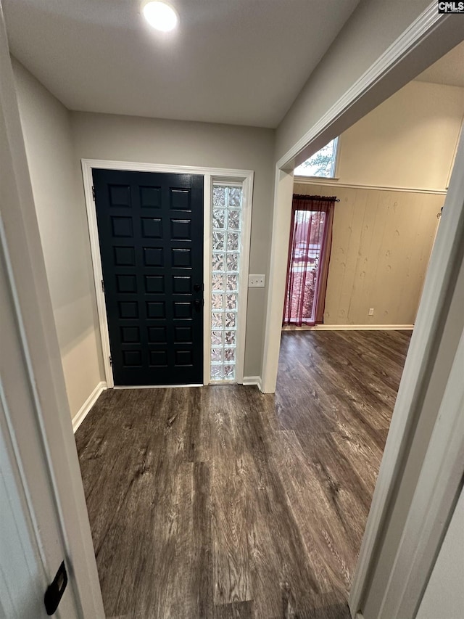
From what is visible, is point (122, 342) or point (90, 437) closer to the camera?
point (90, 437)

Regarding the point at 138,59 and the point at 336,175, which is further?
the point at 336,175

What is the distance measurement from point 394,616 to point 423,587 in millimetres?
248

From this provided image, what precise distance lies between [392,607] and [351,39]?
221 cm

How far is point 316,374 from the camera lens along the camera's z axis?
3.10 metres

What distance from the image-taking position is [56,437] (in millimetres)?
500

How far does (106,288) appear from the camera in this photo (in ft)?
7.93

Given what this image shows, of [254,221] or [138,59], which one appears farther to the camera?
[254,221]

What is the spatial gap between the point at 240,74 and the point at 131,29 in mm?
628

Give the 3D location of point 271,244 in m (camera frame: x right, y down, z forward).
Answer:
(0.37, -0.61, 2.34)

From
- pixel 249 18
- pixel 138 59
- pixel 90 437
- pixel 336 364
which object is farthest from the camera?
pixel 336 364

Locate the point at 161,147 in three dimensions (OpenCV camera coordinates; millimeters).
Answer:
(-615, -1407, 2172)

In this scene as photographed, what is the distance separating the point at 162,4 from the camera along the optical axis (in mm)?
1090

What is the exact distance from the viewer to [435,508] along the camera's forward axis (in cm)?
68

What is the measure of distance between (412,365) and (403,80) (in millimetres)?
1044

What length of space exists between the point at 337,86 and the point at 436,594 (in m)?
1.90

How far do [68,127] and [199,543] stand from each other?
306cm

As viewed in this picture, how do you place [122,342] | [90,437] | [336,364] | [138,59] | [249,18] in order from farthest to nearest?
1. [336,364]
2. [122,342]
3. [90,437]
4. [138,59]
5. [249,18]

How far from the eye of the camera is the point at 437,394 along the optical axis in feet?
2.40

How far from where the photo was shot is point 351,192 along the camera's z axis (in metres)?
4.16

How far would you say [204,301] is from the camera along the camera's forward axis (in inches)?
99.8

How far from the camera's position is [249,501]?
155 centimetres

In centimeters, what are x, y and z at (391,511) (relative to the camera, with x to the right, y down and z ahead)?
(58, 73, 91)
